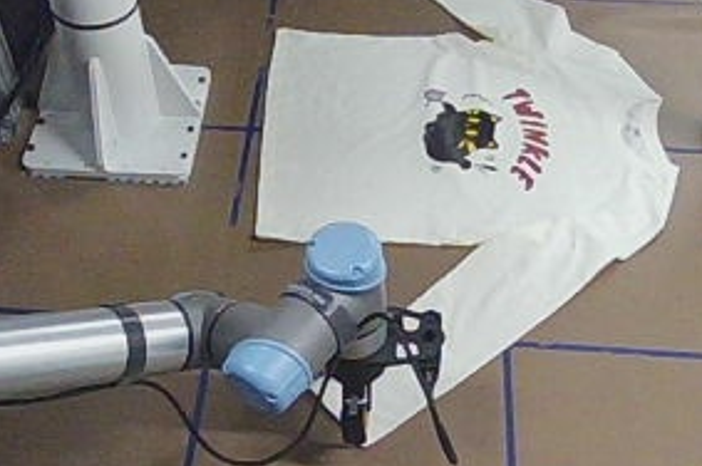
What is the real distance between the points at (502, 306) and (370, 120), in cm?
42.1
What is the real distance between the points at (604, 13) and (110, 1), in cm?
89.9
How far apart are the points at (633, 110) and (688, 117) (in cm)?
8.9
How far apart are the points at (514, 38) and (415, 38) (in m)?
0.173
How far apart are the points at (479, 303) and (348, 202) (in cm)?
26.7
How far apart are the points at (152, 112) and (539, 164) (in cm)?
61.4
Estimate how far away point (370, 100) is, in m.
1.523
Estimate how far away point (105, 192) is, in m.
1.397
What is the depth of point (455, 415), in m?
1.172
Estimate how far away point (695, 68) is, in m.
1.572
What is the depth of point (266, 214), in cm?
136.6
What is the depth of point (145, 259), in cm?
131.3
